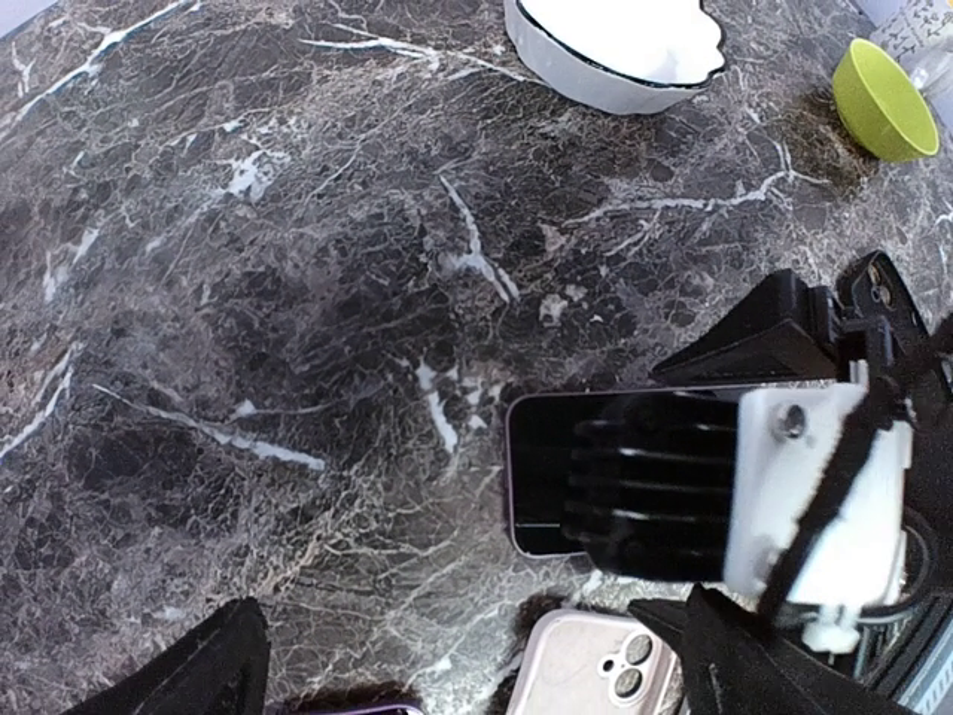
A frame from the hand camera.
Question: If the gripper moves left in the camera's view, relative to the phone @ (593, 663) is it heading away from it or toward it?
[A] away from it
[B] toward it
Answer: [A] away from it

Question: Were this image turned on its side counterclockwise, would the marble @ (308, 231) be shown below or above the phone @ (593, 663)?
[A] below
[B] above
Answer: [A] below

Question: Sweeping your gaze up the frame from its lower edge, which would you notice first, the marble @ (308, 231) or the phone @ (593, 663)?
[A] the marble
[B] the phone
Answer: [B] the phone

